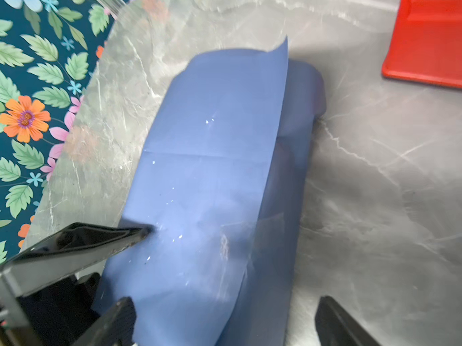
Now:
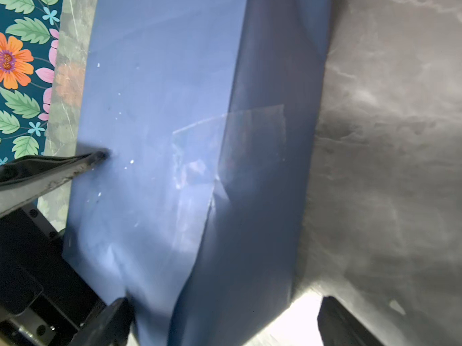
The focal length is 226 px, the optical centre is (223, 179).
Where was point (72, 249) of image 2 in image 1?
[105, 300]
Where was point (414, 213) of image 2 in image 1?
[364, 286]
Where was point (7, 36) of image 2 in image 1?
[32, 99]
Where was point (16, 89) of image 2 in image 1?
[27, 142]
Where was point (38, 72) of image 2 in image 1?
[51, 130]
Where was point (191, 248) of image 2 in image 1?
[231, 300]
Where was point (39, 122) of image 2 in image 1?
[39, 173]
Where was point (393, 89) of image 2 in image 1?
[347, 203]
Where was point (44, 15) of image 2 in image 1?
[69, 86]
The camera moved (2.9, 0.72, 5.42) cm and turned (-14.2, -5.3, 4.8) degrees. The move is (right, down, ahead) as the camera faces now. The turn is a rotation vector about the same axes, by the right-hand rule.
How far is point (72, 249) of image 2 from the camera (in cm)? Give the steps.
Match in image 1: (105, 300)
Lens distortion: small, but non-square pixels can throw off triangulation
Depth: about 13.6 cm
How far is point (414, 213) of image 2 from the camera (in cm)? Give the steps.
Match in image 1: (364, 286)
Lens distortion: small, but non-square pixels can throw off triangulation
Depth: about 9.7 cm
